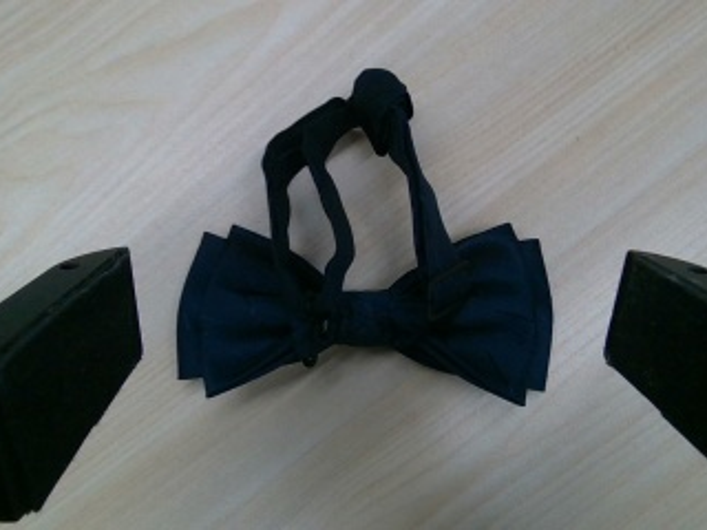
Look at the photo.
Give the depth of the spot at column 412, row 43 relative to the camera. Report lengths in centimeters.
I'd say 17.0 centimeters.
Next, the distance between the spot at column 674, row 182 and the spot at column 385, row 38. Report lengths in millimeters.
roughly 110 millimeters
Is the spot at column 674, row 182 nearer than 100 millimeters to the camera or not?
No.
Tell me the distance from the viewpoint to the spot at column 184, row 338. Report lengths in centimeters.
Approximately 15.1 centimeters.
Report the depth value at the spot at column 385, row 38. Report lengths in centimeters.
That's 17.1 centimeters.
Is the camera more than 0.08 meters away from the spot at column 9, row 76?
Yes.
